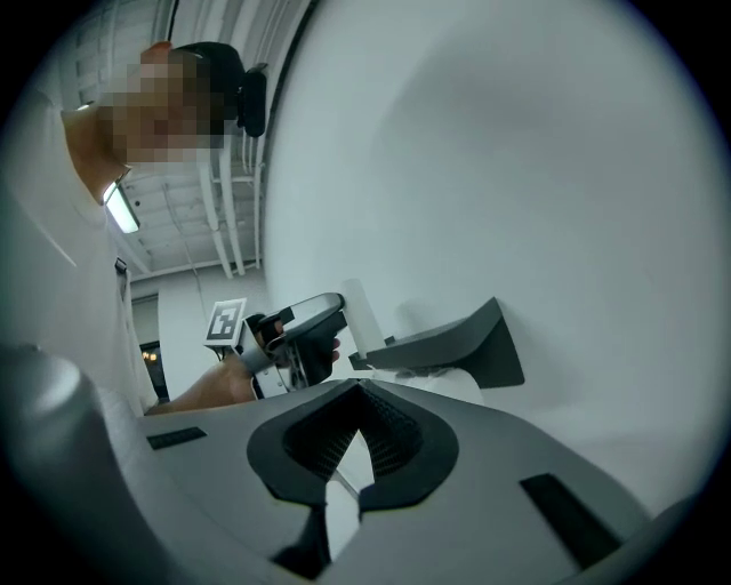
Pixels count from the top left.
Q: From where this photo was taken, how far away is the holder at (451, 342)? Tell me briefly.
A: That's 3.9 inches.
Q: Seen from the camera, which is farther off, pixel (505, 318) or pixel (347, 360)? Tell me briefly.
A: Looks like pixel (347, 360).
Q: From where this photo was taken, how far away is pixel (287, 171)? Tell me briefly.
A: 24.3 inches.
